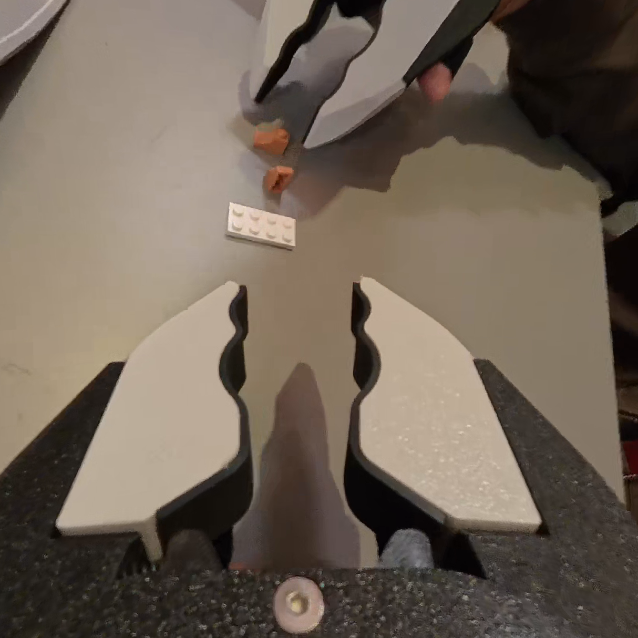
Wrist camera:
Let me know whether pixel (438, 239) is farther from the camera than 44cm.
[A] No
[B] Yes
[A]
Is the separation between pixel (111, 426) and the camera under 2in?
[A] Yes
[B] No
[B]
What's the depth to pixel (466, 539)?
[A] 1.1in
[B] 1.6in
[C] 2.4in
[C]
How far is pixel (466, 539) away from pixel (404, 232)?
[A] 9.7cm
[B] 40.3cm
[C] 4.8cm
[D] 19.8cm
[D]
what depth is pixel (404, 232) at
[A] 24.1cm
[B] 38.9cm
[A]
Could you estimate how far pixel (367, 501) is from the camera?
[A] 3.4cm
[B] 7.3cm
[B]
